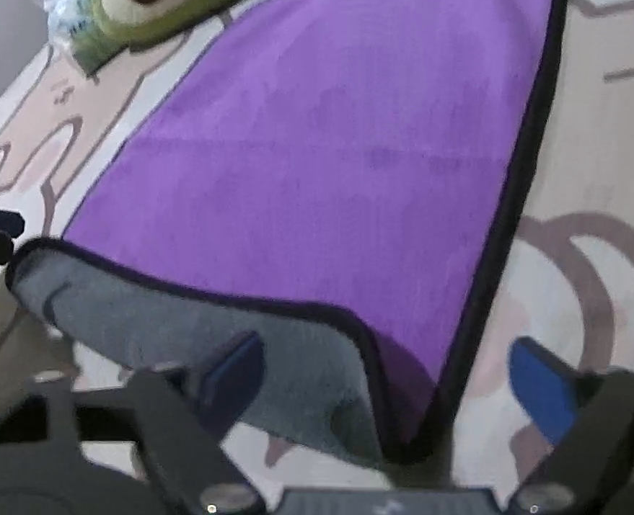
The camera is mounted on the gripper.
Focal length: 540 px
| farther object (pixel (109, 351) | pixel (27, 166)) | pixel (27, 166) |
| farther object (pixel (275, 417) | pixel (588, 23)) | pixel (588, 23) |
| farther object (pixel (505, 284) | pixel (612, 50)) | pixel (612, 50) |
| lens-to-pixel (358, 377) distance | 17.8 cm |
